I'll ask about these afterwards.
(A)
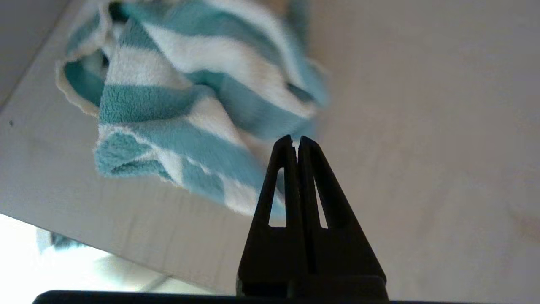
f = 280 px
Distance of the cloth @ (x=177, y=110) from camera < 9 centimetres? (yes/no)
No.
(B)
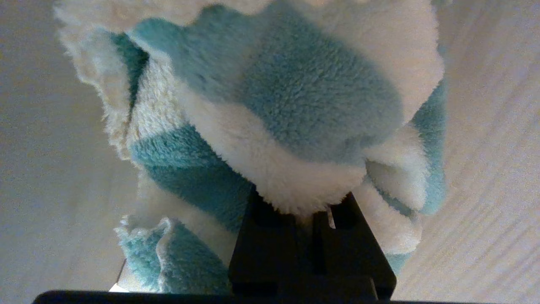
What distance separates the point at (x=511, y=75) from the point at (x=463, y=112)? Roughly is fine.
3 centimetres.
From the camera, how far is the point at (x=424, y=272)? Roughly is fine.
21 centimetres.
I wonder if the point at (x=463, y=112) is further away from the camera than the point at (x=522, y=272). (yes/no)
No.
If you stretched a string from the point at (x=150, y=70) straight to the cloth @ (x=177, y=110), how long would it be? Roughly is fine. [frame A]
3 centimetres.
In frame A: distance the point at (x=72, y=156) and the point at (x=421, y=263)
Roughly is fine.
35 centimetres.
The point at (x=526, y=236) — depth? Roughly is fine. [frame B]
19 centimetres.
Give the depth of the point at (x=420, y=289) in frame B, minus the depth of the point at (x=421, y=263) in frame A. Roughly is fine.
-7 centimetres.
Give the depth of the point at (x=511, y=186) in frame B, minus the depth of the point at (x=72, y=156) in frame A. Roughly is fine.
-6 centimetres.
